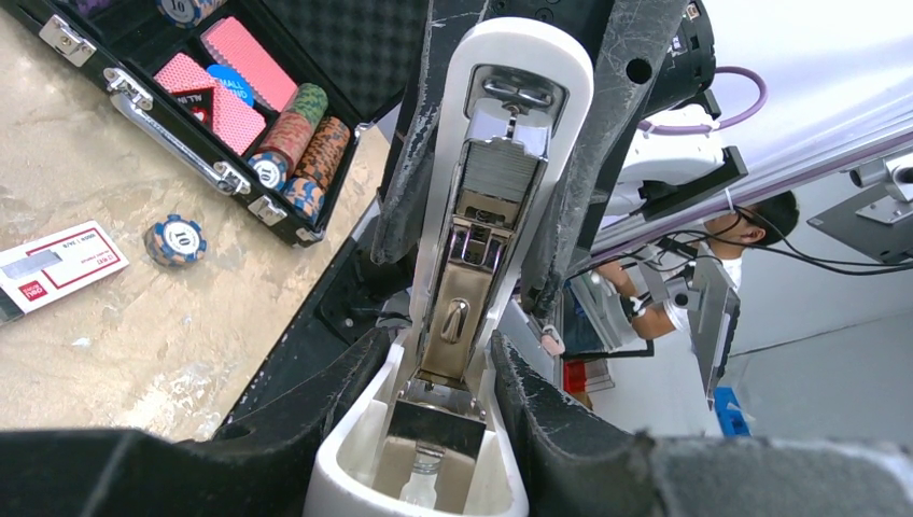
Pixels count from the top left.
Find the left/right offset of the chip at (172, 239) relative to the tips of the gripper. Give it in cm. Leave out the unit. Positive means right. -21.3
The small red-and-white labelled box at (55, 264) — left of the gripper or not? (yes/no) Yes.
How much more must the gripper move forward for its fingers to be level with the small red-and-white labelled box at (55, 264) (cm)? Leave out the unit. 10.6
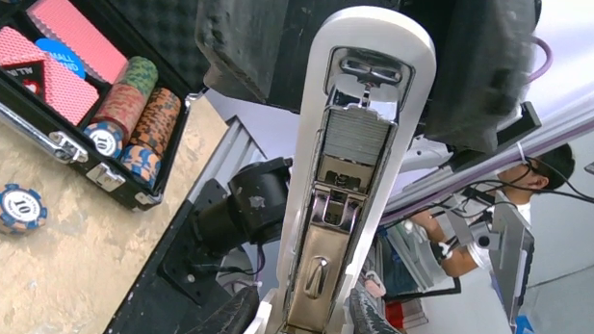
Find the left/right offset of the chip at (13, 210) relative to the tips of the gripper. Give it in cm. Leave out the unit. Count right as positive. -23.7
How much more must the gripper move forward for its fingers to be level with the chip at (13, 210) (cm)? Leave out the unit. 14.6
